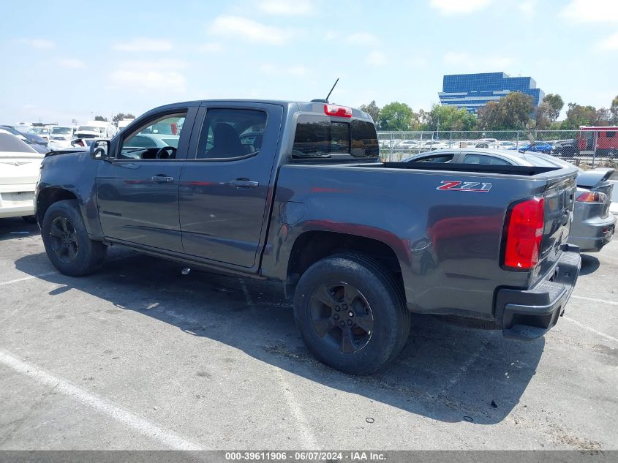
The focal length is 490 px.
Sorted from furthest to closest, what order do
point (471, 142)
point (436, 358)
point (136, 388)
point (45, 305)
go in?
point (471, 142) → point (45, 305) → point (436, 358) → point (136, 388)

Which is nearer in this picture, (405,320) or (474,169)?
(405,320)

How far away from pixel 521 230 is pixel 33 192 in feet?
24.4

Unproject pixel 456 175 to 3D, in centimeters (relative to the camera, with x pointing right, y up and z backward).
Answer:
(94, 36, -313)

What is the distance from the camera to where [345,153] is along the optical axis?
500cm

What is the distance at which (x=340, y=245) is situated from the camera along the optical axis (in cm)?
393

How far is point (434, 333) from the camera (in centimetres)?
457

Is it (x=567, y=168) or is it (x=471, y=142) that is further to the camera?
(x=471, y=142)

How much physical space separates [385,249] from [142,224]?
8.46ft

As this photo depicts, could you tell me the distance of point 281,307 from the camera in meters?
5.14

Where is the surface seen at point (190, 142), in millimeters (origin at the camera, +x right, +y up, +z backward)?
(-1108, 834, -4602)

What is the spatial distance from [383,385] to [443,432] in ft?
2.14

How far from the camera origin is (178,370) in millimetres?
3682

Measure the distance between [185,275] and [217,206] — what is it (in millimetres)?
2166

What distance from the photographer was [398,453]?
2.79m

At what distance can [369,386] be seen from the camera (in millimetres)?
3557

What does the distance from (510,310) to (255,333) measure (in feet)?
7.41

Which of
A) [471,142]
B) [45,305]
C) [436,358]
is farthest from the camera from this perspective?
[471,142]

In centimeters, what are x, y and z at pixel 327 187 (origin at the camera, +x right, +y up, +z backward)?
(14, 33, -365)

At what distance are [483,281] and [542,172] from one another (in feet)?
5.46

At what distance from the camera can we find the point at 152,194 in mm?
4781

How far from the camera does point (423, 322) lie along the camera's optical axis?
4.80m

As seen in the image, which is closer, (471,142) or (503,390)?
(503,390)
